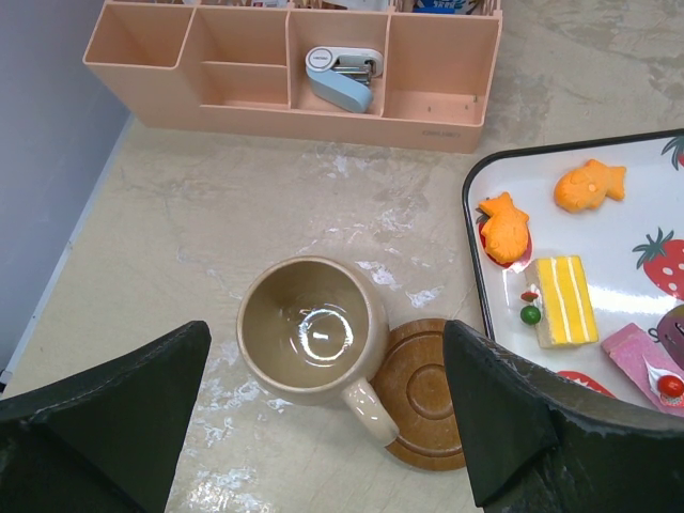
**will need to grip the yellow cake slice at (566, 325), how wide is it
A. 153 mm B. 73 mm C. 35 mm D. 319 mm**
C

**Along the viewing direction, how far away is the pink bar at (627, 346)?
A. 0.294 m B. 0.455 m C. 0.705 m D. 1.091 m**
A

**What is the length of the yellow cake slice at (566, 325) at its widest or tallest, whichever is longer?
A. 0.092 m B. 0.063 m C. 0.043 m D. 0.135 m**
B

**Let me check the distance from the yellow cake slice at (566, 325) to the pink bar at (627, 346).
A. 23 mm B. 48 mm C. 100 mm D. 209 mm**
B

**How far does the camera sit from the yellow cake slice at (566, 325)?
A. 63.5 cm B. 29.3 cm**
B

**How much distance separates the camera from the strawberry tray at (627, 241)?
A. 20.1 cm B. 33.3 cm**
B

